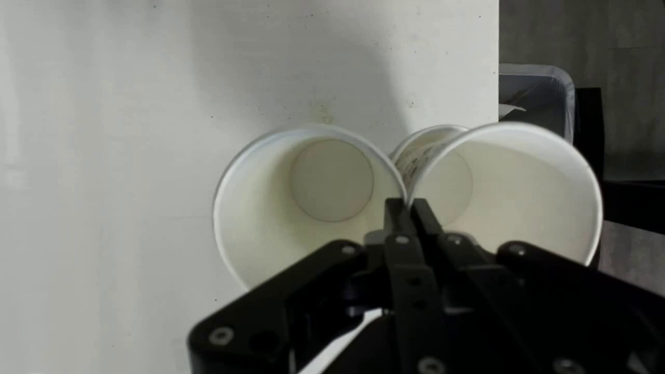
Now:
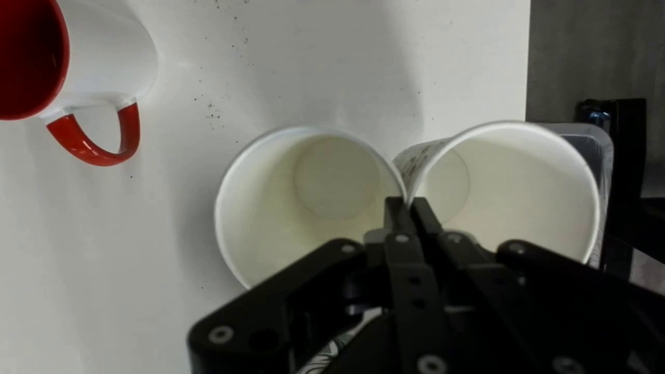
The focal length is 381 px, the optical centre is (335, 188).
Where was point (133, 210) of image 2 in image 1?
[156, 42]
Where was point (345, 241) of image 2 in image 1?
on the gripper
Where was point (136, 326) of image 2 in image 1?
[147, 157]
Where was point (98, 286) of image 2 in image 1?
[115, 116]
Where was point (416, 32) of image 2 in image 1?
out of view
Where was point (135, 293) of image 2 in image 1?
[149, 123]
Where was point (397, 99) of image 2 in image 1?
out of view
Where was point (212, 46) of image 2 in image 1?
out of view
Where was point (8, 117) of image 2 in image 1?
out of view
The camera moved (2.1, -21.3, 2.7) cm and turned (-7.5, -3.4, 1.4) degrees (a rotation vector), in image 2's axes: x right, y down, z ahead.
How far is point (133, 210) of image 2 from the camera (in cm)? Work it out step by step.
In image 1: (156, 42)
Lens distortion: small
With the camera's turn undone = (156, 42) rotated by (7.5, 3.4, -1.4) degrees = (169, -9)
Shift in y = -9 - 210 = -219 px
Pixels from centre = -9 - 188 = -197 px
Depth = (focal length · move down - pixels from centre · move ahead) / shift = (381 · (-21.3) - (-197) · 2.7) / (-219) = (-8115.3 - (-531.9)) / (-219) = -7583.4 / (-219) = 34.6 cm
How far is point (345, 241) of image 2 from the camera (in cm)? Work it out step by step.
In image 1: it moves with the camera, so can't triangulate
Estimated depth ≈ 12.2 cm
